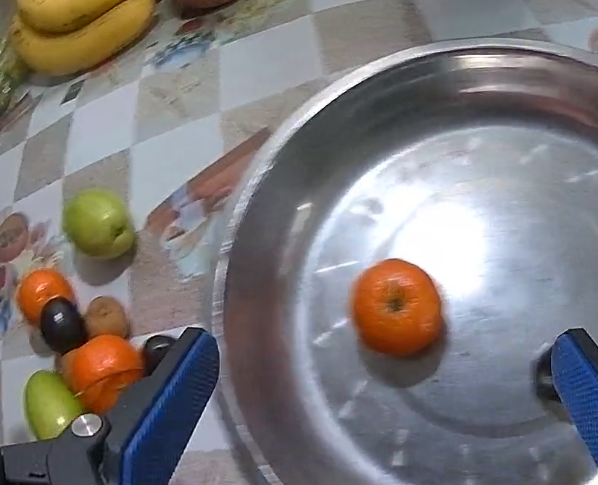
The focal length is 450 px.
point x=351, y=439 camera distance	174 millimetres
deeper object, point x=14, y=103 vs point x=259, y=39	Point x=14, y=103
distant one of point x=84, y=237, point x=283, y=330	Point x=84, y=237
point x=555, y=107 camera distance	182 millimetres
sensor-to-point x=455, y=210 distance	195 millimetres
